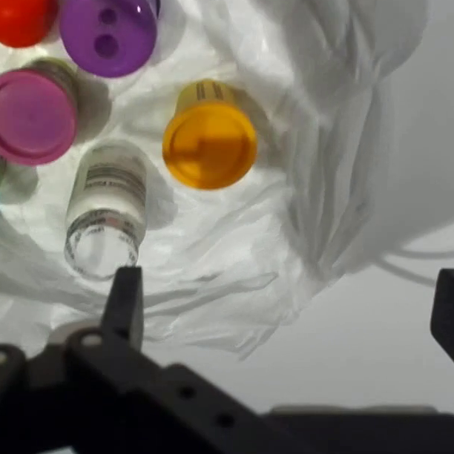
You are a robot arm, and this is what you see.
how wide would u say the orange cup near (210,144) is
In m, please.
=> About 0.051 m
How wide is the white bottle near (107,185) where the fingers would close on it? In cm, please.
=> About 4.2 cm
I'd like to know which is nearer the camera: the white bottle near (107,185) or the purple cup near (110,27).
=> The purple cup
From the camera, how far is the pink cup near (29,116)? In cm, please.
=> About 28.3 cm
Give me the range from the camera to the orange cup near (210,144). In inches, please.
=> About 11.7 in
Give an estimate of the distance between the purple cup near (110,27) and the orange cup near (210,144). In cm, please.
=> About 8.2 cm
